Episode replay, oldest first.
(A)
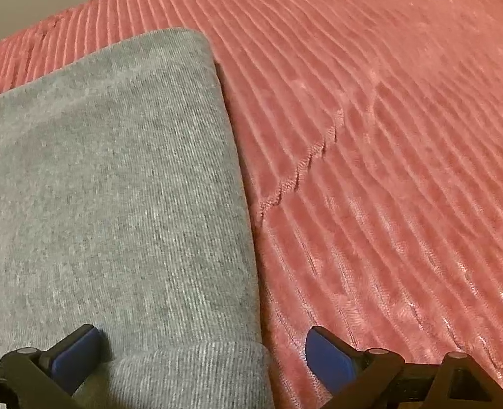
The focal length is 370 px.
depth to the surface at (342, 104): 21.7 centimetres
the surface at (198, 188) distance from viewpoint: 17.2 centimetres
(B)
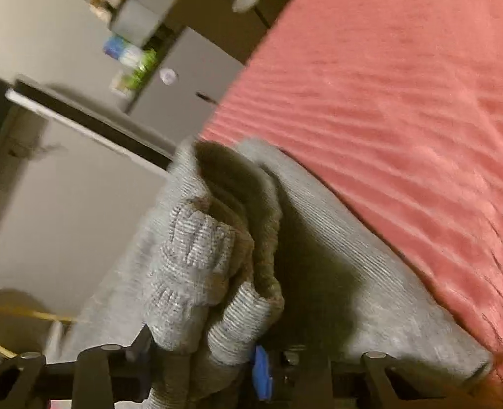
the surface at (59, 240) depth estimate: 172.5 centimetres
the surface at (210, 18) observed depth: 130.6 centimetres
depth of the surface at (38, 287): 173.7 centimetres
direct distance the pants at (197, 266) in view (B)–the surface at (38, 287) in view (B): 203.4 centimetres
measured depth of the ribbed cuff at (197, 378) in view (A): 11.5 centimetres
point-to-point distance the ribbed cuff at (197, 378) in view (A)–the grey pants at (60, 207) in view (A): 12.3 centimetres
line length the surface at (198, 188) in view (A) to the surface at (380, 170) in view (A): 9.7 centimetres
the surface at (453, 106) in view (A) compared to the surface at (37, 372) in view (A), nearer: the surface at (37, 372) in view (A)
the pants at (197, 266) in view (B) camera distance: 11.2 centimetres
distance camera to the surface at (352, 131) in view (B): 24.8 centimetres
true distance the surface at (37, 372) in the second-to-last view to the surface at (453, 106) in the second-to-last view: 26.0 centimetres
